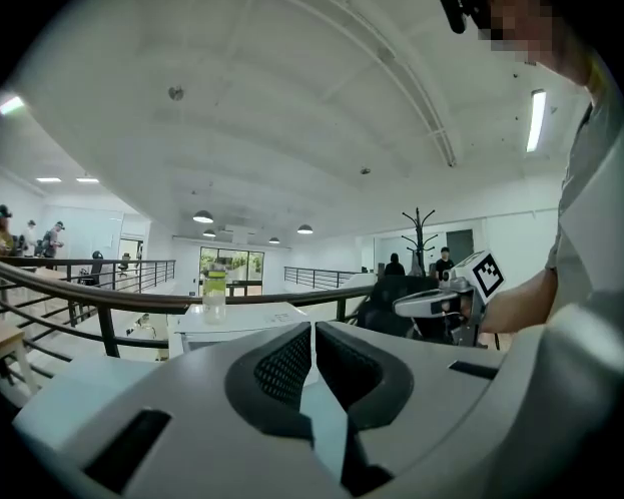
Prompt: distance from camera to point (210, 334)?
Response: 0.32 metres.

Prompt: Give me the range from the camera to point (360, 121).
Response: 2.14 metres.

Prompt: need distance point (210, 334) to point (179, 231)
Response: 7.07 metres.

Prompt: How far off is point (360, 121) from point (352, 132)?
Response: 0.29 metres.

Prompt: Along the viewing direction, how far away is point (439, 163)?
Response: 2.63 metres.

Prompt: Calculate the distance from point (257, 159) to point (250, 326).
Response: 3.78 metres.

